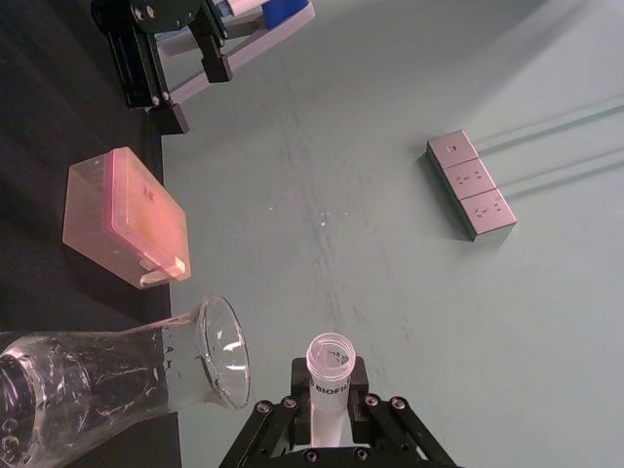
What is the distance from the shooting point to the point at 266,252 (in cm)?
86.1

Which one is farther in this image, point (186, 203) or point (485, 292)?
point (186, 203)

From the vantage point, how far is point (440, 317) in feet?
2.426

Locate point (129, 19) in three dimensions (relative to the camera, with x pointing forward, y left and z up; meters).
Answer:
(0.195, 0.093, 0.111)

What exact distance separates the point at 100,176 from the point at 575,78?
1.085 metres

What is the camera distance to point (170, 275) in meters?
0.376

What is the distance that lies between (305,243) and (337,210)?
0.353ft

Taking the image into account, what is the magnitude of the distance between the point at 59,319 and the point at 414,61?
1.046 m

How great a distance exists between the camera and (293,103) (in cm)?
104.5

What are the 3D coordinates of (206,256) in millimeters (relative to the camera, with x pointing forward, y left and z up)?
(883, 240, -51)

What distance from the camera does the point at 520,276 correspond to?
74.9cm

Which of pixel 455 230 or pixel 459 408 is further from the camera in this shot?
pixel 455 230

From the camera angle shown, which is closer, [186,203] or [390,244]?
[390,244]

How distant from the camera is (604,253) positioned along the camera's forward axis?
0.742 meters

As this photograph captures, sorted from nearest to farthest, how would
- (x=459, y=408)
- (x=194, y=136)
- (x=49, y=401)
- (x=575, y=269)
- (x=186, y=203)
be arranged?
(x=49, y=401) < (x=459, y=408) < (x=575, y=269) < (x=186, y=203) < (x=194, y=136)

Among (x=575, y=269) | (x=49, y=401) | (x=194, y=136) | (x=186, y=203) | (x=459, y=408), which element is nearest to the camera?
(x=49, y=401)

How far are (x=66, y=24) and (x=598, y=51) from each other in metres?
1.154

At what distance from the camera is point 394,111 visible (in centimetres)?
98.0

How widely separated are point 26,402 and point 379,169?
2.799 ft

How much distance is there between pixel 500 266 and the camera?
764 millimetres

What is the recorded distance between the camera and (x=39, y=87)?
32.9 centimetres

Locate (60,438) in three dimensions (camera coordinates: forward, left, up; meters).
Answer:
(0.128, 0.084, -0.069)

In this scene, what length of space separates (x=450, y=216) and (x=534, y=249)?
0.174 metres
